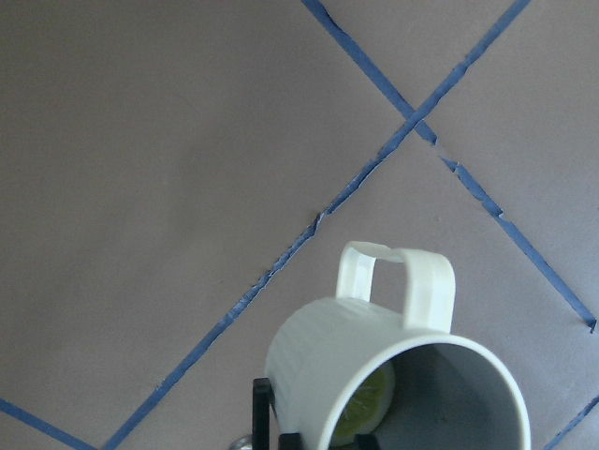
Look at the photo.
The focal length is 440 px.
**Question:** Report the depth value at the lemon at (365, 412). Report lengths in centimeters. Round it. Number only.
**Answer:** 22

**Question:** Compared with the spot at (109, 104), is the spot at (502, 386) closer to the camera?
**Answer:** Yes.

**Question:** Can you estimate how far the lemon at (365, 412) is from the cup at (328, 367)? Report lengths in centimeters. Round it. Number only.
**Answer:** 7

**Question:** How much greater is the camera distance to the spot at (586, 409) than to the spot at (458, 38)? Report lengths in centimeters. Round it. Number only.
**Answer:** 15

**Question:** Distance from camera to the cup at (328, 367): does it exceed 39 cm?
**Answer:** No.

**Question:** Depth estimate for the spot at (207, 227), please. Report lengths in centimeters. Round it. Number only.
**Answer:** 35

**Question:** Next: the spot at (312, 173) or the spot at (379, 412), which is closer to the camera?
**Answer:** spot at (379, 412)

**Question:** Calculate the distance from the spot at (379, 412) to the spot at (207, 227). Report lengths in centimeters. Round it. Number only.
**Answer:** 19

